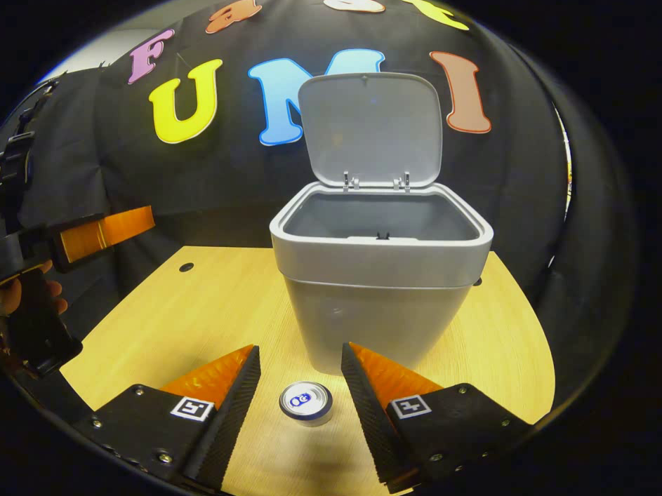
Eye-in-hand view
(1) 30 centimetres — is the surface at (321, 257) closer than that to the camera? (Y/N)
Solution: Y
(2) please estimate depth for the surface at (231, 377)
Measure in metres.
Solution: 0.088 metres
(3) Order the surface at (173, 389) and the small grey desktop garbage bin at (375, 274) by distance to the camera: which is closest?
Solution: the surface at (173, 389)
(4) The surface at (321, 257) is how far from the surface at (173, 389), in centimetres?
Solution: 14.2 centimetres
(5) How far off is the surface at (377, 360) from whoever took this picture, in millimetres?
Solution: 116 millimetres
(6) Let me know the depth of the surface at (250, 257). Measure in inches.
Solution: 25.1 inches
